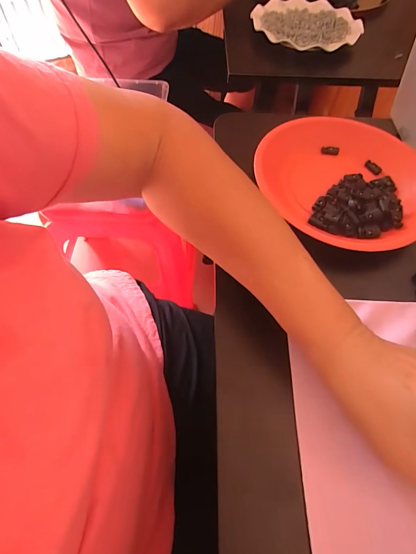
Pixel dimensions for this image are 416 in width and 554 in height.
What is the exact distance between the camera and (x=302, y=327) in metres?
0.24

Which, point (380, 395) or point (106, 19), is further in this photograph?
point (106, 19)

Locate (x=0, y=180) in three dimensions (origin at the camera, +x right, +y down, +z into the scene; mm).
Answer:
(-112, -53, 168)

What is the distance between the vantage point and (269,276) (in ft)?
0.80

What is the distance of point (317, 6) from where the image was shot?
55.6cm

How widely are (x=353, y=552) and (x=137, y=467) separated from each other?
161 millimetres

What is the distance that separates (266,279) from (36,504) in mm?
181

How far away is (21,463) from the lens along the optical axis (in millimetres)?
174

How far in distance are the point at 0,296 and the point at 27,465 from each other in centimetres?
8.5

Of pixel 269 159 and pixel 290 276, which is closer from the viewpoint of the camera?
pixel 290 276

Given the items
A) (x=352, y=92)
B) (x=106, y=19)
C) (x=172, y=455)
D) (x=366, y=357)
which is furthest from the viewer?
(x=106, y=19)

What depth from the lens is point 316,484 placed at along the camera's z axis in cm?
24.3

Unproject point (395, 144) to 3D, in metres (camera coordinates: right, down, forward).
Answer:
(0.223, -0.162, 0.378)

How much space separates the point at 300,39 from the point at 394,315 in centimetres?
46.6

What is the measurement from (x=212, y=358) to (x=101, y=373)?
20.7cm

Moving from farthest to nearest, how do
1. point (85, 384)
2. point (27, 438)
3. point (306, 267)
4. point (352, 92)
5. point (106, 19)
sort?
point (106, 19) → point (352, 92) → point (306, 267) → point (85, 384) → point (27, 438)

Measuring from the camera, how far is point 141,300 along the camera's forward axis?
44.1 cm

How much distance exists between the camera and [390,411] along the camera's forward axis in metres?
0.21

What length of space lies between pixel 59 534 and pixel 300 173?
38.7cm

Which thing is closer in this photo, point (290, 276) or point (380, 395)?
point (380, 395)

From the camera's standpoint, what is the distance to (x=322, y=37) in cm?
50.0

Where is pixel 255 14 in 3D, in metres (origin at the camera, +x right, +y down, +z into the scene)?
(0.085, -0.469, 0.525)

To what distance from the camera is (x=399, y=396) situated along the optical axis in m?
0.21
